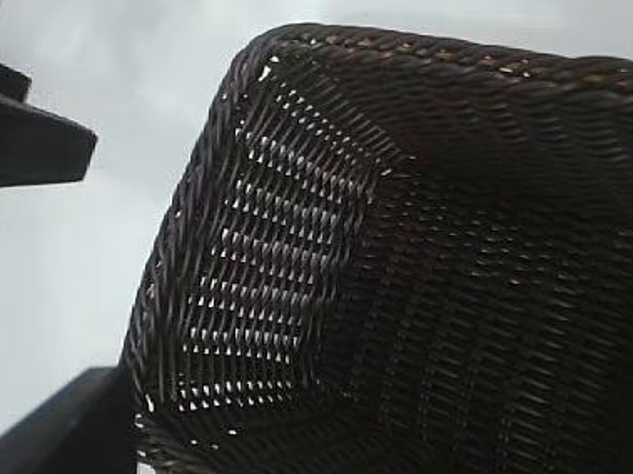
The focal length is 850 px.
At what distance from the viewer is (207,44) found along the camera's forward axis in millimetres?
540

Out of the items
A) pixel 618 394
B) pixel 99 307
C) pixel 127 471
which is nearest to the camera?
pixel 127 471

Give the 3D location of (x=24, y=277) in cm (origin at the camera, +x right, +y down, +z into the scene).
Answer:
(-18.7, 2.6, 56.5)

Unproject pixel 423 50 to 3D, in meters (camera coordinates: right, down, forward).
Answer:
(0.035, -0.061, 0.277)

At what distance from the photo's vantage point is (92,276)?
52.9 centimetres

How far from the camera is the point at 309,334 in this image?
0.385m

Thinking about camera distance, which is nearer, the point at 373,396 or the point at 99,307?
the point at 373,396

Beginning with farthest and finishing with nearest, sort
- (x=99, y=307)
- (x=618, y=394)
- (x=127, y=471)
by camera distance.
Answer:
(x=99, y=307), (x=618, y=394), (x=127, y=471)

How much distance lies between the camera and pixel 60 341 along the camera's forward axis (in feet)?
1.721

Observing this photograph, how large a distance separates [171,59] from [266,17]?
8.0cm

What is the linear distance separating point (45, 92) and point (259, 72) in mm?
338

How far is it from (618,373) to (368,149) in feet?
0.477

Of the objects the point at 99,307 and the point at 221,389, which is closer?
the point at 221,389

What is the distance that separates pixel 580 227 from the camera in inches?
13.29

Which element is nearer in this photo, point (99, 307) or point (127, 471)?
point (127, 471)

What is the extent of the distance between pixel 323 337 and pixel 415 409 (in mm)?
59

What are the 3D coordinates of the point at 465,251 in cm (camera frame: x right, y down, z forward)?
(6.4, 0.6, 36.4)

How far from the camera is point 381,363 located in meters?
0.366

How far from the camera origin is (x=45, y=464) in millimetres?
95

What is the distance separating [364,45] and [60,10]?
1.394ft

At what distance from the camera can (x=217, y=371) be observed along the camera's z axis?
34.5 cm

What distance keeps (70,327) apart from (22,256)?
0.080 meters

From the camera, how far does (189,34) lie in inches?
21.84
